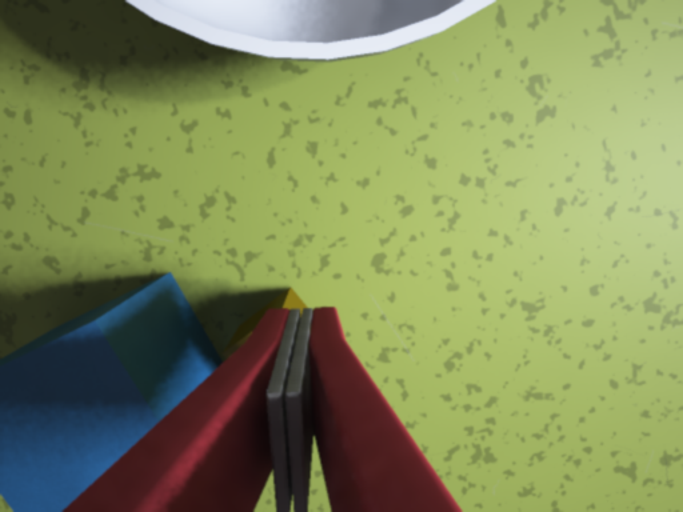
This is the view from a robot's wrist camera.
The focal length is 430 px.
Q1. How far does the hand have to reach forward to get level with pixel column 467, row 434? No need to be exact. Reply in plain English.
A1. About 4 centimetres along the axis.

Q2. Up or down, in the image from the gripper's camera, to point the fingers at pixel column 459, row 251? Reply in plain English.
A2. Looks like up.

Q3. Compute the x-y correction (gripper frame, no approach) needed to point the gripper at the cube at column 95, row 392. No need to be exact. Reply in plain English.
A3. Correction is 5 centimetres left and 1 centimetre down.

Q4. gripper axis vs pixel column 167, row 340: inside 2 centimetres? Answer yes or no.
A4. No

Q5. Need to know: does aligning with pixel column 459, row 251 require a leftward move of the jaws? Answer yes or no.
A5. No

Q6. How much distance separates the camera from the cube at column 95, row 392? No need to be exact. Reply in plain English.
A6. It's roughly 11 centimetres from the lens.

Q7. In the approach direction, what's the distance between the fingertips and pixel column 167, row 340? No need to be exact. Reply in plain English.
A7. That'd be 2 centimetres.

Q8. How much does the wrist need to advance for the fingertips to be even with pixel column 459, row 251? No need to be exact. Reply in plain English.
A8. Approx. 4 centimetres.

